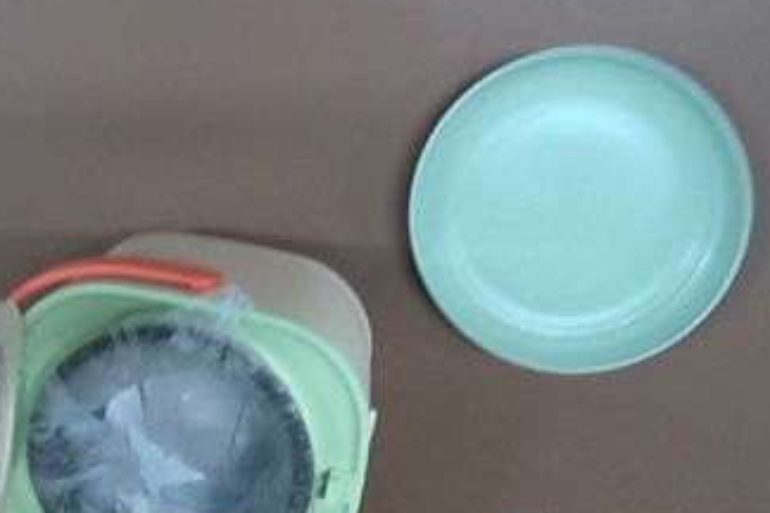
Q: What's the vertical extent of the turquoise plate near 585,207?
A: Approximately 2.0 centimeters.
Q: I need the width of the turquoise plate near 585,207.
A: Approximately 20.0 centimeters.
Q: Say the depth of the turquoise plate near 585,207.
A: Approximately 56.2 centimeters.
